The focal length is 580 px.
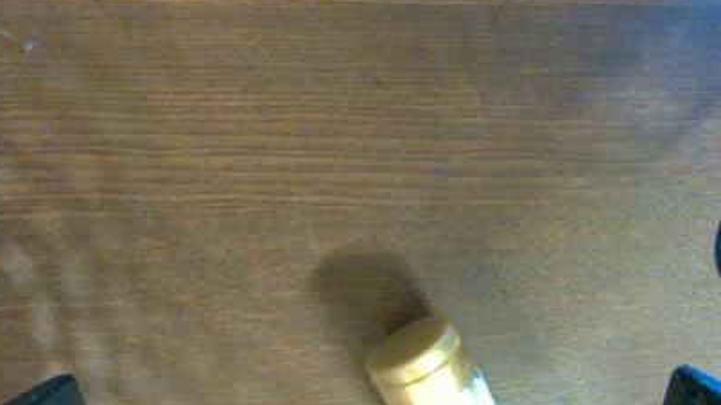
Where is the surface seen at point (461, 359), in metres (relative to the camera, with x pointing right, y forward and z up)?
(0.047, 0.269, -0.073)

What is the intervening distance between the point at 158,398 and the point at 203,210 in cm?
9.9

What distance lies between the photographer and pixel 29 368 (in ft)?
0.962

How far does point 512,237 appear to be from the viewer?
1.022 feet

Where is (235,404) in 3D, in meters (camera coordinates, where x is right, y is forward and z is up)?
(-0.064, 0.303, -0.104)

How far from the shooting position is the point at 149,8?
0.290 meters

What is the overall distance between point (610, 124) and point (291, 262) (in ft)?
0.615

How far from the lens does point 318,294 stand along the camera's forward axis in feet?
0.997

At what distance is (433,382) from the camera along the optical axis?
26.1 centimetres

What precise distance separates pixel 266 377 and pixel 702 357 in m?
0.245

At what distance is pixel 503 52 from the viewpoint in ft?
1.004

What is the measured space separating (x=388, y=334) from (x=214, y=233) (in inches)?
4.10

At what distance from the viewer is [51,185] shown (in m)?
0.290

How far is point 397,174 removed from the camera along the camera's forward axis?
30.4 centimetres

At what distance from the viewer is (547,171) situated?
0.311m

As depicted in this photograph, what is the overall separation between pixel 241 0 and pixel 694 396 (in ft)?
0.882

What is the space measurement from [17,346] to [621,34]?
1.157ft

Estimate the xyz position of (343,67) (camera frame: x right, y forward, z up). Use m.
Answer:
(-0.009, 0.299, 0.069)
